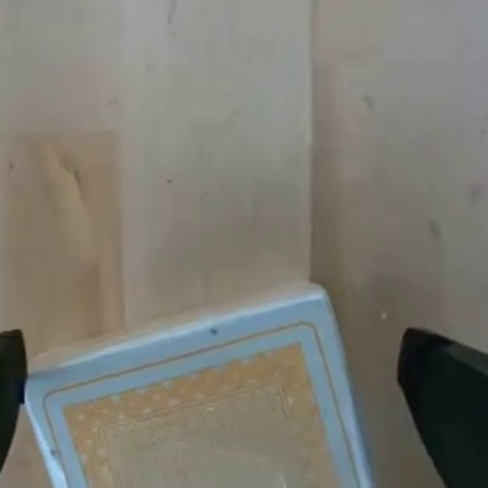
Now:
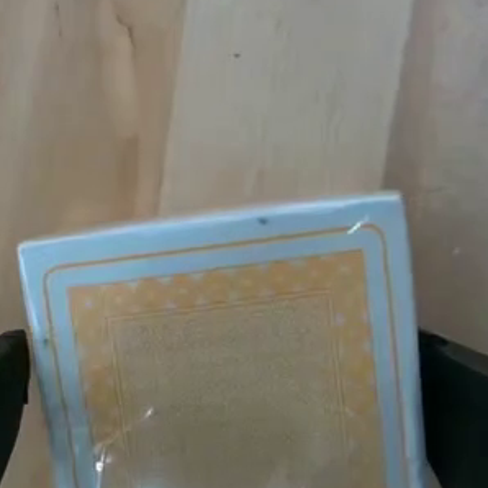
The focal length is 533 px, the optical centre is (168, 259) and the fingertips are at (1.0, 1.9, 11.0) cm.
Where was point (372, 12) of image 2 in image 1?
[278, 129]
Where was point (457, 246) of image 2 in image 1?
[384, 311]
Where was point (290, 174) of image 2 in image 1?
[231, 274]
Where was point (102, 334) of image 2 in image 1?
[97, 441]
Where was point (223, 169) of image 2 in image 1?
[174, 280]
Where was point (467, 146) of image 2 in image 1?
[379, 227]
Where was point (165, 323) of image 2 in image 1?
[147, 425]
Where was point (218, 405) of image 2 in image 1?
[200, 483]
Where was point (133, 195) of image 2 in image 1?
[100, 313]
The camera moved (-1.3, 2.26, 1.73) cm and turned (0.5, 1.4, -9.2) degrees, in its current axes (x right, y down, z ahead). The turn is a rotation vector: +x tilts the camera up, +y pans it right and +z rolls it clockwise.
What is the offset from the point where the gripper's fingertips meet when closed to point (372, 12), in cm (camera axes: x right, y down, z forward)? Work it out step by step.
Match in image 1: (278, 129)
Lens distortion: small
With the camera's turn undone = (278, 129) rotated by (-0.5, -1.4, 9.2) degrees = (283, 153)
Disparity in y = 153 - 12 = 141 px
Pixels from centre = 153 - 259 = -106 px
Depth = (focal length · move down - pixels from centre · move ahead) / disparity = (533 · 2.26 - (-106) · 1.73) / 141 = (1204.58 - (-183.38)) / 141 = 1387.96 / 141 = 9.8 cm
Right of the camera = (x - centre x) · depth / focal length = (372 - 168) · 9.8 / 533 = 3.8 cm
Down from the camera = (y - centre y) · depth / focal length = (12 - 259) · 9.8 / 533 = -4.5 cm
Offset = (right, down, depth) - fingertips = (3.8, -4.5, 9.8) - (1.0, 1.9, 11.0) = (2.8, -6.4, -1.2) cm
Would closing now pinch that exact spot? no
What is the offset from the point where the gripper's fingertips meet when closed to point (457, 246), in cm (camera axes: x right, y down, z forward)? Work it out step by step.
Match in image 1: (384, 311)
Lens distortion: small
With the camera's turn undone = (384, 311) rotated by (-0.5, -1.4, 9.2) degrees = (358, 348)
Disparity in y = 348 - 246 = 102 px
Pixels from centre = 348 - 259 = 89 px
Depth = (focal length · move down - pixels from centre · move ahead) / disparity = (533 · 2.26 - 89 · 1.73) / 102 = (1204.58 - 153.97) / 102 = 1050.61 / 102 = 10.3 cm
Right of the camera = (x - centre x) · depth / focal length = (457 - 168) · 10.3 / 533 = 5.6 cm
Down from the camera = (y - centre y) · depth / focal length = (246 - 259) · 10.3 / 533 = -0.3 cm
Offset = (right, down, depth) - fingertips = (5.6, -0.3, 10.3) - (1.0, 1.9, 11.0) = (4.6, -2.2, -0.7) cm
Would closing now pinch that exact spot? no
